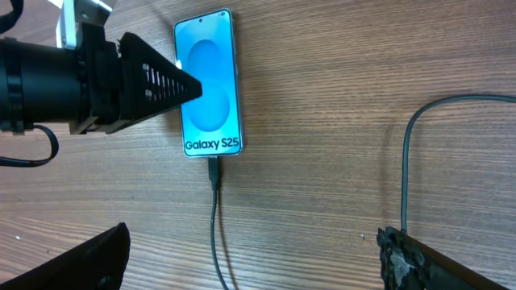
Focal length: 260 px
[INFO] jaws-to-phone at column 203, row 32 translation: 5.5 centimetres left, 6.5 centimetres up, 22.1 centimetres forward.
